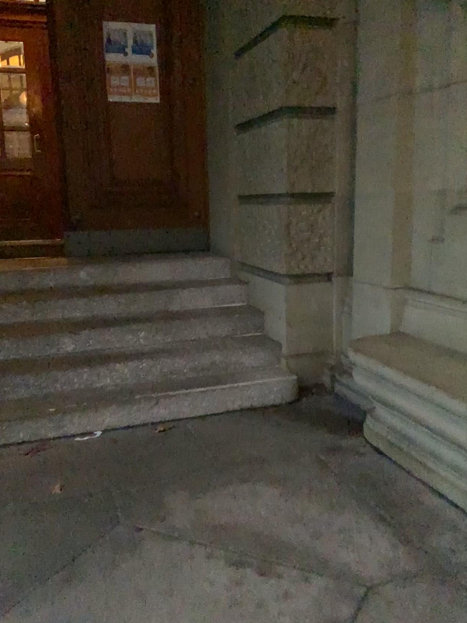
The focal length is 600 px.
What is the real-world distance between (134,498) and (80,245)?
287cm

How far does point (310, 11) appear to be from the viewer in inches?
140

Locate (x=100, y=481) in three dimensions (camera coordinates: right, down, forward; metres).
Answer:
(-0.60, 0.76, 2.72)

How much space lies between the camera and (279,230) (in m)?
3.87

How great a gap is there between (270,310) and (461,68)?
192cm

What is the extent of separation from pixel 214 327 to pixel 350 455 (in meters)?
1.51

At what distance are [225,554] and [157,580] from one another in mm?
258

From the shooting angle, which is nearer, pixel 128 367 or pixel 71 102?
pixel 128 367

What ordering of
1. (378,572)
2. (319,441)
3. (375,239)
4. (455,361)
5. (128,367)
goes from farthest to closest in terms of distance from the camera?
(128,367) > (375,239) > (319,441) > (455,361) > (378,572)

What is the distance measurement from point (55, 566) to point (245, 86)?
3234mm

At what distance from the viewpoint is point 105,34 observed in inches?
189

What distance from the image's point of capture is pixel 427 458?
2.60 m

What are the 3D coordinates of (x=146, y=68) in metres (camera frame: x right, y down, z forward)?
(-0.72, -2.00, 4.94)

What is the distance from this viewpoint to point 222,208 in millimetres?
4970

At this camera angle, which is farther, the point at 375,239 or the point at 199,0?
the point at 199,0

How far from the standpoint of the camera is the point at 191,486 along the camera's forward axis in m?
2.64

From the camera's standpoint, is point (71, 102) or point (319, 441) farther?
point (71, 102)

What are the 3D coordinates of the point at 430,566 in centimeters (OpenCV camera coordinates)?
(66, 85, 201)

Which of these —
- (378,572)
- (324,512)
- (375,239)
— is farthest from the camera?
(375,239)

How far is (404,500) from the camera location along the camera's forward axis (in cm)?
245

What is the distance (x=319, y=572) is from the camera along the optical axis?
79.0 inches

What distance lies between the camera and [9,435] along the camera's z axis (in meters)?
3.18

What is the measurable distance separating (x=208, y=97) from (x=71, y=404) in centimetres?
281
